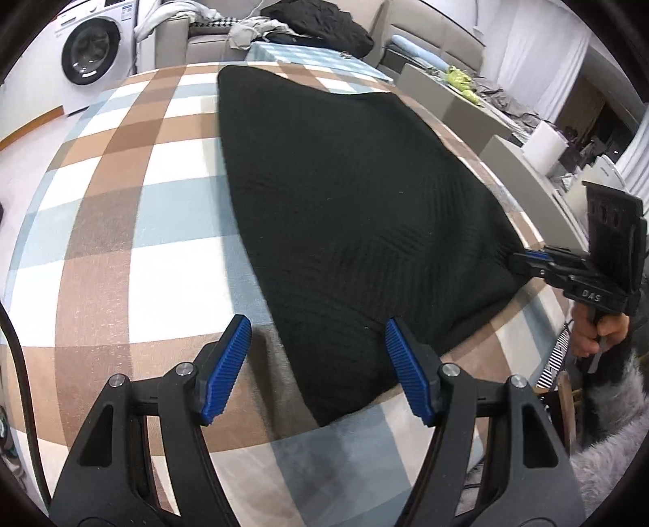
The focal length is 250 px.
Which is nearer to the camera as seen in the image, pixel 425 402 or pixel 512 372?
pixel 425 402

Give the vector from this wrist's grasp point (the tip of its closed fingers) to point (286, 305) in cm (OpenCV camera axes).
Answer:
(-1.7, -0.8, 0.5)

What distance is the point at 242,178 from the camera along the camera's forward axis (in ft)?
0.58

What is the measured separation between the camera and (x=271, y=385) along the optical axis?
12.5cm

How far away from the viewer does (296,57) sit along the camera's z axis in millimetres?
895

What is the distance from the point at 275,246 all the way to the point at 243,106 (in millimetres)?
183

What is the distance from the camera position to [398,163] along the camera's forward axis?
237mm

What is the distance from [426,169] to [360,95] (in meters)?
0.19

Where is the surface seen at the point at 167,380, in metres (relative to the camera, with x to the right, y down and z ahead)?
(-0.050, 0.041, 0.064)

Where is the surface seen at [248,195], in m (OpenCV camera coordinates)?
(-0.049, -0.043, 0.172)

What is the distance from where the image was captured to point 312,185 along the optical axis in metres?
0.19

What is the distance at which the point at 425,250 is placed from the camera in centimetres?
17.5

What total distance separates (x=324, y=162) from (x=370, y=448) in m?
0.22

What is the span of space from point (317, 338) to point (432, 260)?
0.10 meters

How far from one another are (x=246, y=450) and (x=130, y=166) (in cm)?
25.7

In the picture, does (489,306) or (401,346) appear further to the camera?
(489,306)

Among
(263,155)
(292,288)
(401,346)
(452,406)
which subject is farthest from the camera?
(263,155)

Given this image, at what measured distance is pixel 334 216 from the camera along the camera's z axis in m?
0.18

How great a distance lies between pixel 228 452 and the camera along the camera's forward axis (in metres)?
0.10

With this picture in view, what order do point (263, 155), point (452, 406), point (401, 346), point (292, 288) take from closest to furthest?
1. point (452, 406)
2. point (401, 346)
3. point (292, 288)
4. point (263, 155)

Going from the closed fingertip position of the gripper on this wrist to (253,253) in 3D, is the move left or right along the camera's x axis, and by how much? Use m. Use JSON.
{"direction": "left", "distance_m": 0.039}

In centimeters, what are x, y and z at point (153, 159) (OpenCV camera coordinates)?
(-16.3, -9.5, 19.6)

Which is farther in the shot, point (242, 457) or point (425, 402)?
point (242, 457)

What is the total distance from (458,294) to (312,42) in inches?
69.34

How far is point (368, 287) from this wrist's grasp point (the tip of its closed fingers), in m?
0.04

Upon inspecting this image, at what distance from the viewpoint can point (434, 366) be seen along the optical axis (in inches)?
3.02

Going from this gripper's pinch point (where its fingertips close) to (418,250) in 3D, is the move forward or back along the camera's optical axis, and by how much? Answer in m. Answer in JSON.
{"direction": "forward", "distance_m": 0.043}
